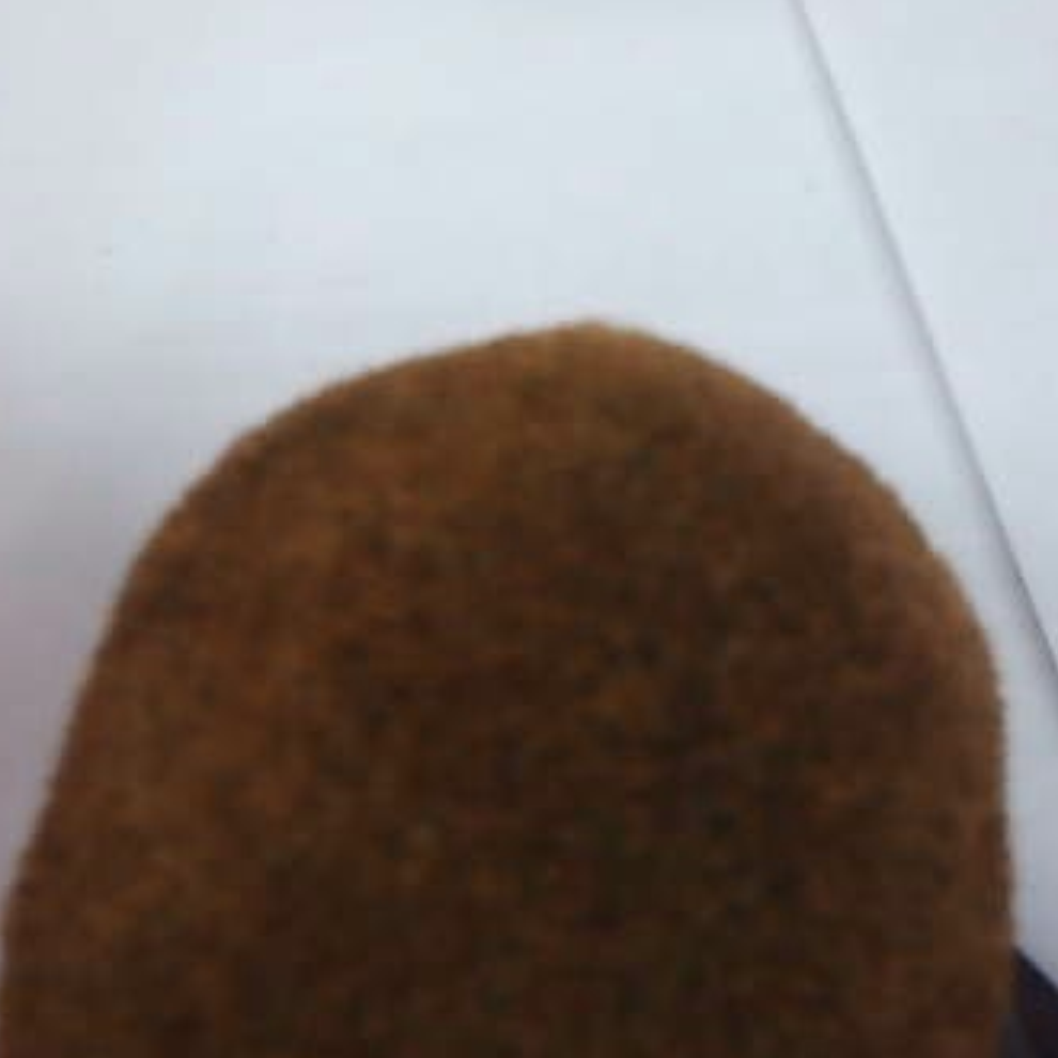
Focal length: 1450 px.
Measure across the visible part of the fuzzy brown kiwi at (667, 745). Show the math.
Physical size ~ 5.3 cm
Edges: (62, 745), (1001, 745)
Apparent size = 1001 - 62 = 939 px
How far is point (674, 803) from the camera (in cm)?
7.2
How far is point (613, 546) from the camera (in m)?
0.078
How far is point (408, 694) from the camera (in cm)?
7.5
